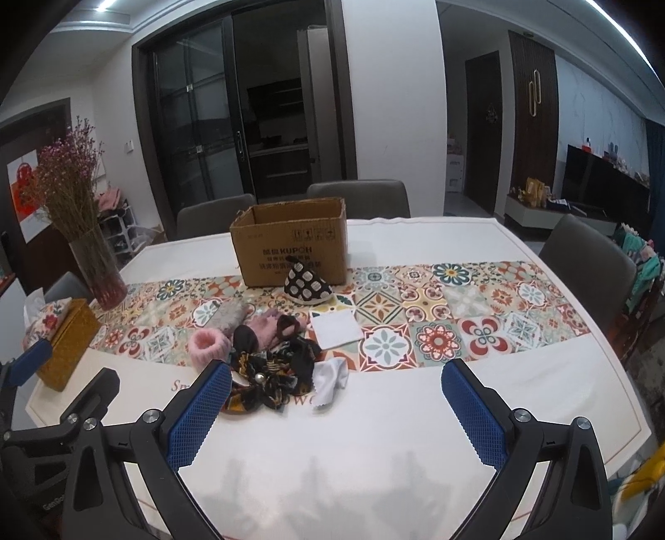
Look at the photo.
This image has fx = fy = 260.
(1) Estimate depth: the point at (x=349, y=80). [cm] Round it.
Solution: 114cm.
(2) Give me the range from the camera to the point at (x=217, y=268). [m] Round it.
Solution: 0.67m.
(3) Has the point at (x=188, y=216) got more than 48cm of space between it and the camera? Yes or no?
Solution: Yes.
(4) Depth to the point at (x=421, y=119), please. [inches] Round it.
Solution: 49in.
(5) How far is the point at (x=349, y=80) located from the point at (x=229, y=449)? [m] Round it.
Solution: 1.67m.
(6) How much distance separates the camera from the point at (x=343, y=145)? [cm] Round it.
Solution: 142cm.
